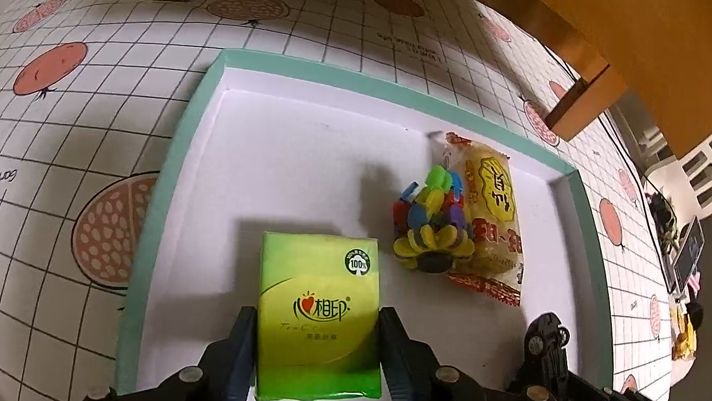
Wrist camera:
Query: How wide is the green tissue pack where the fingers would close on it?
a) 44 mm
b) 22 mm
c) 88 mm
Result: a
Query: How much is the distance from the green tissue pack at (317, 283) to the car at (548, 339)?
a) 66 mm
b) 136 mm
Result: b
